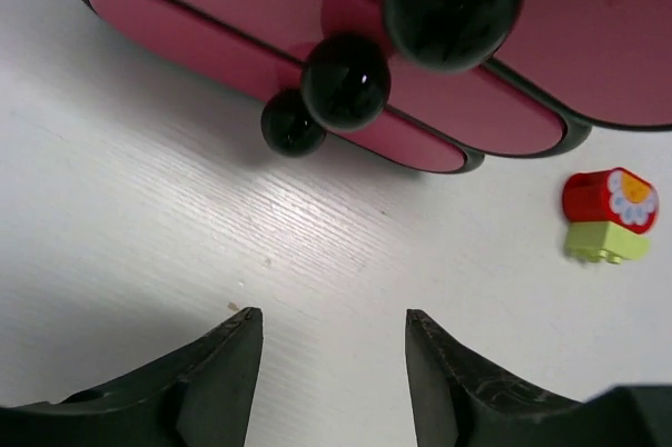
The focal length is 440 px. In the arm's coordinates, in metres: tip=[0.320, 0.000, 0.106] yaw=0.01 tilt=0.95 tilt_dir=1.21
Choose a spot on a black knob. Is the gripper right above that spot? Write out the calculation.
Black knob: pixel (443, 33)
Where the gripper would land: (260, 296)
Error right in the picture ≈ -0.001 m
Error up in the picture ≈ 0.068 m
Picture right, in the arm's axes = (cos(yaw), sin(yaw)) = (cos(0.01), sin(0.01)) = (1.000, 0.010)
Picture up, in the arm's axes = (-sin(yaw), cos(yaw)) = (-0.010, 1.000)
Move = error right × picture right + error up × picture up = -0.001 × (1.000, 0.010) + 0.068 × (-0.010, 1.000) = (-0.002, 0.068) m
Target = tip + move = (0.320, 0.000) + (-0.002, 0.068) = (0.318, 0.068) m
Length of the move = √((-0.002)² + 0.068²) = 0.068 m
Lined up (within 0.02 m)? 0.068 ≥ 0.02, so no
